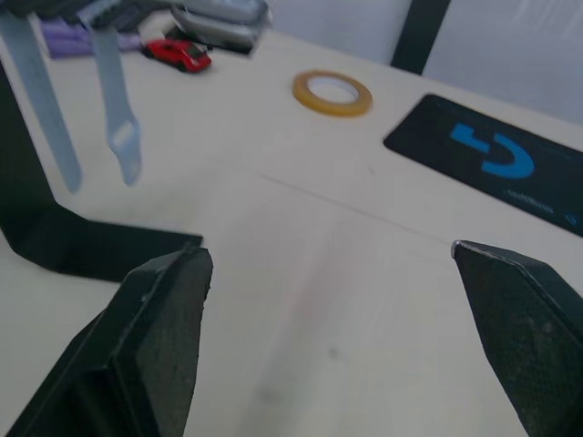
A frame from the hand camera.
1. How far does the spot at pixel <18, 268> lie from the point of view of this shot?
9.8 in
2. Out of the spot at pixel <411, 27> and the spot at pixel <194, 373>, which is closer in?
the spot at pixel <194, 373>
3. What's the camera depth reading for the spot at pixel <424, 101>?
21.7 in
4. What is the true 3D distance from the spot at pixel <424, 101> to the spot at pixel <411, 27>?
10.1 in
